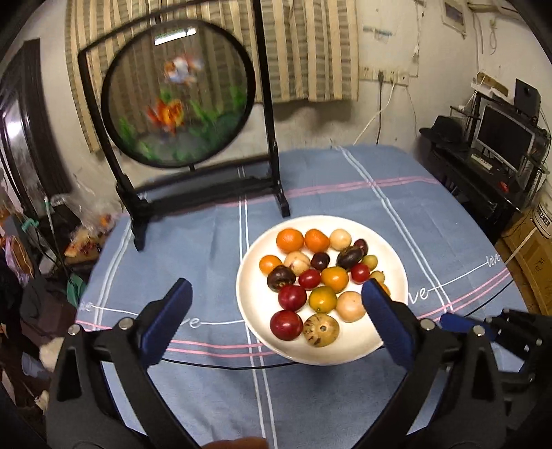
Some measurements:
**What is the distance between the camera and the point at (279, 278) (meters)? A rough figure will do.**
0.28

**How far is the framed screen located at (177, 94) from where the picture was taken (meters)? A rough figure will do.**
0.30

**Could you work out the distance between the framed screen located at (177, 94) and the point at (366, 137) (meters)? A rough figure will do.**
1.05

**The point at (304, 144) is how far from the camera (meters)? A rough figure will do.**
1.10

